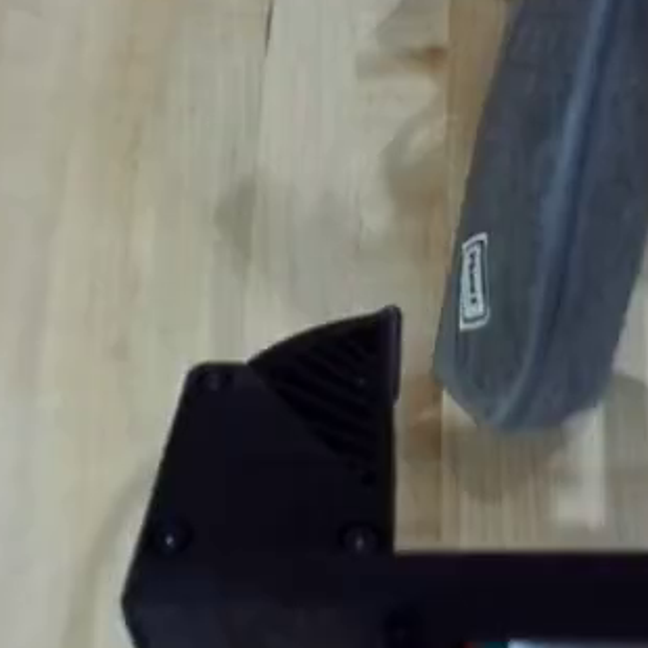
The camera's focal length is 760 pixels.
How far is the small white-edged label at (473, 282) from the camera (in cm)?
26.4
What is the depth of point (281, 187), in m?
0.36
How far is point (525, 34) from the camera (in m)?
0.29
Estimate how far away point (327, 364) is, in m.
0.17
